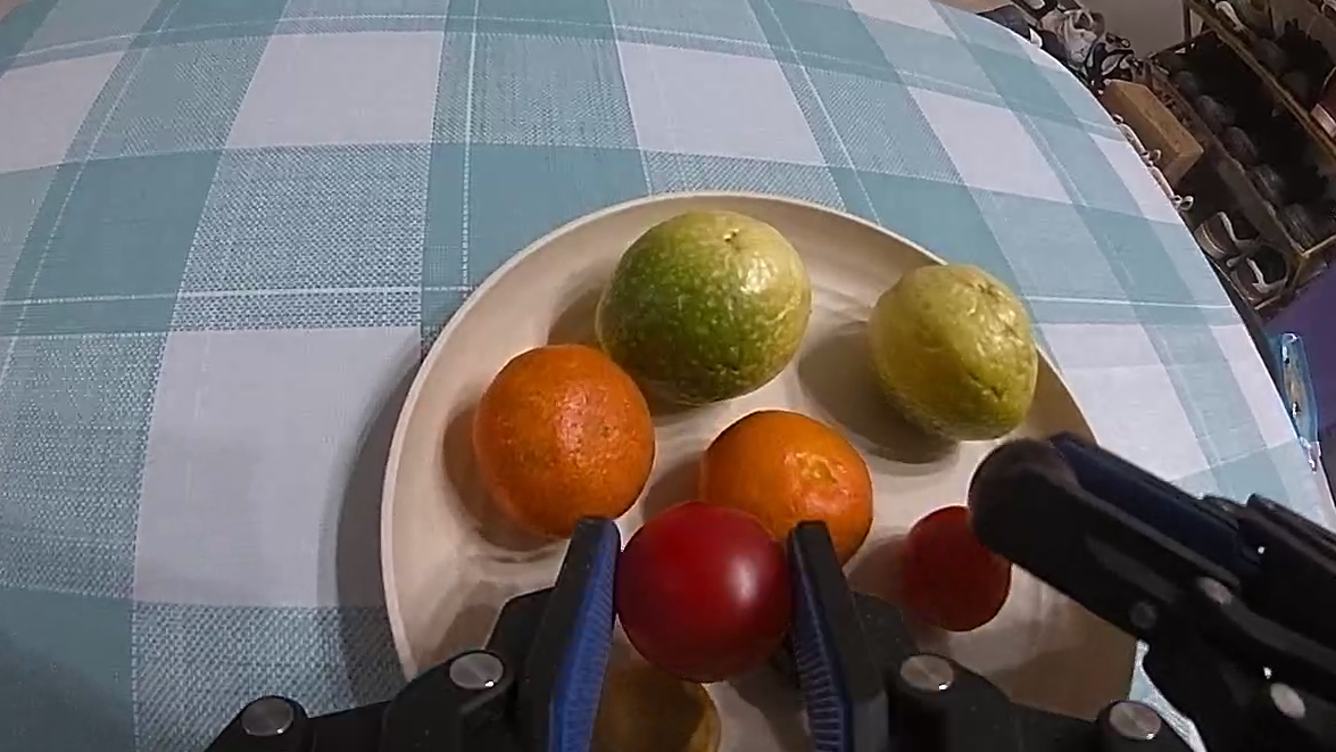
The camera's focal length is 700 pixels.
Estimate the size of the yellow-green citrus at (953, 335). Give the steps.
Physical span ≈ 5.4 cm
Endpoints: (953, 263), (953, 440)
Apparent span = 440 - 263 = 177 px
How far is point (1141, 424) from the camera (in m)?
0.273
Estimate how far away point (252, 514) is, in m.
0.158
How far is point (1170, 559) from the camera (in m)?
0.094
